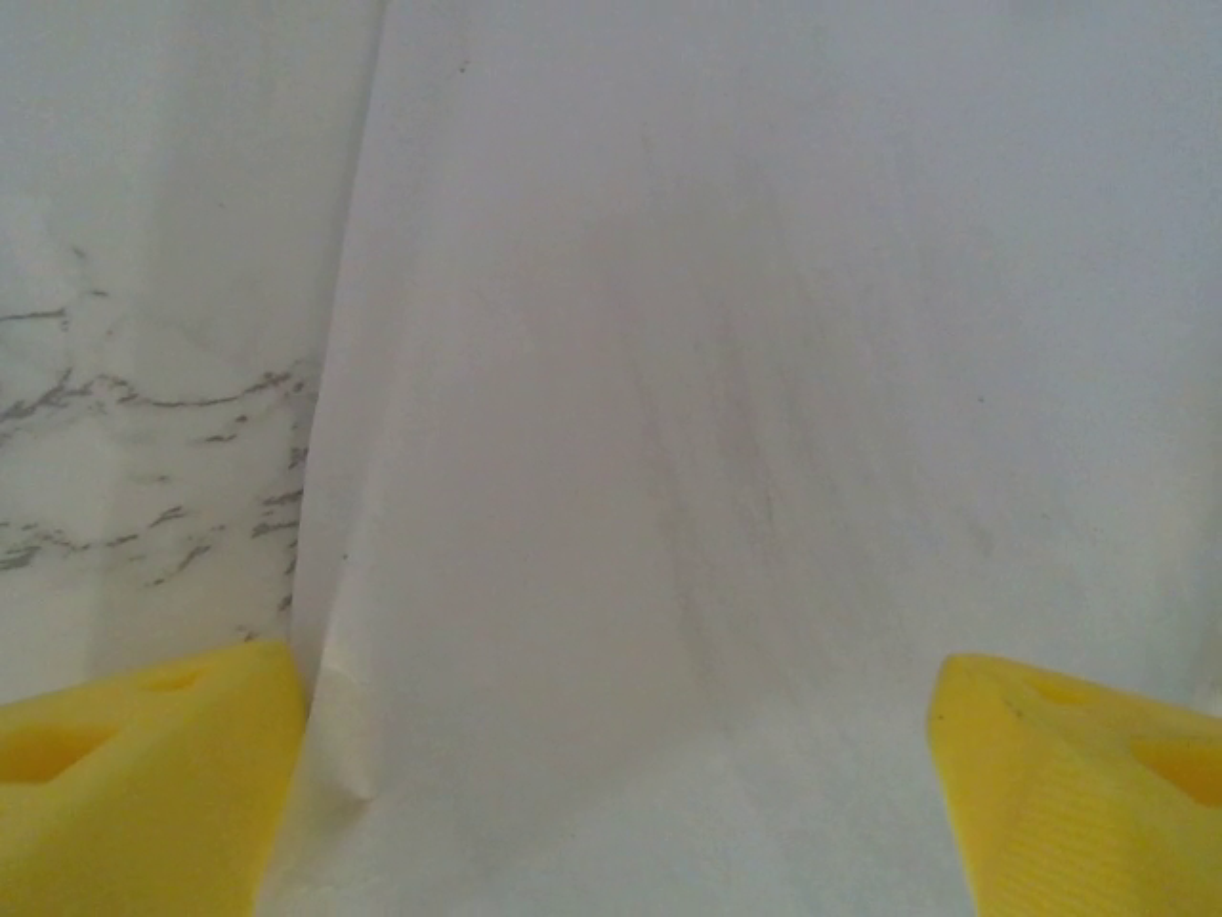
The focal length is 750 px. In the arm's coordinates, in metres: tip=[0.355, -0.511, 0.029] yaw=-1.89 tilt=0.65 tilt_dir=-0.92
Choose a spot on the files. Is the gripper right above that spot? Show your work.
Files: pixel (726, 383)
Going straight down, the gripper lands at: (580, 663)
Gap right in the picture ≈ 0.024 m
Gap up in the picture ≈ 0.040 m
Picture right, in the arm's axes = (cos(yaw), sin(yaw)) = (cos(-1.89), sin(-1.89)) = (-0.314, -0.949)
Picture up, in the arm's axes = (-sin(yaw), cos(yaw)) = (0.949, -0.314)
Move = gap right × picture right + gap up × picture up = 0.024 × (-0.314, -0.949) + 0.040 × (0.949, -0.314) = (0.030, -0.035) m
Target = tip + move = (0.355, -0.511) + (0.030, -0.035) = (0.385, -0.546) m
Distance to move = √(0.030² + (-0.035)²) = 0.046 m
Lined up (within 0.02 m)? 0.046 ≥ 0.02, so no
